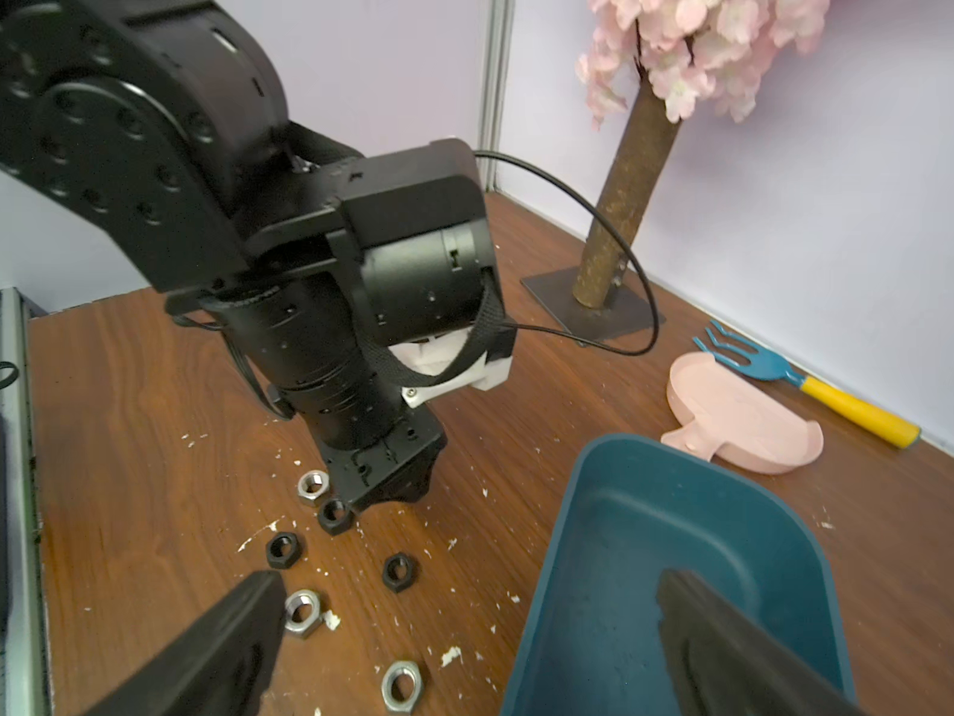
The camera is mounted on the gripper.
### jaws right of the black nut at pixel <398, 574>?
yes

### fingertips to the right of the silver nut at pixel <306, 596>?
yes

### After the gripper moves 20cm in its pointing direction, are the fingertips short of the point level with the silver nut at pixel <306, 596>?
no

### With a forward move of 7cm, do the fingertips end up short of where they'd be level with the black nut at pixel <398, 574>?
yes

